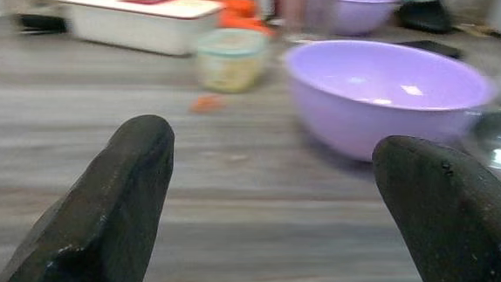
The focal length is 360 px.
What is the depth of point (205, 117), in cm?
30.7
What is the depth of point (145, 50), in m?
0.465
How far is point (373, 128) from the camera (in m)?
0.217
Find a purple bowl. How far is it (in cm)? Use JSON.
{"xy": [361, 92], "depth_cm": 30.6}
